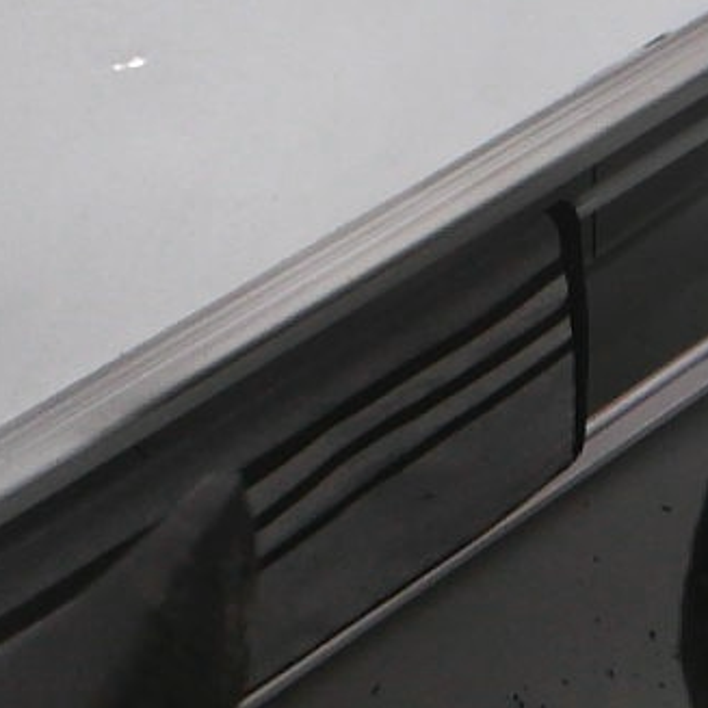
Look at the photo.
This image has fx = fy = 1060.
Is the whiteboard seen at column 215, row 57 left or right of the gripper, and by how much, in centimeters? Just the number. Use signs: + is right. -7.3
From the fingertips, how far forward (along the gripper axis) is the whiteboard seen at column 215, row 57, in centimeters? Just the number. 21.9
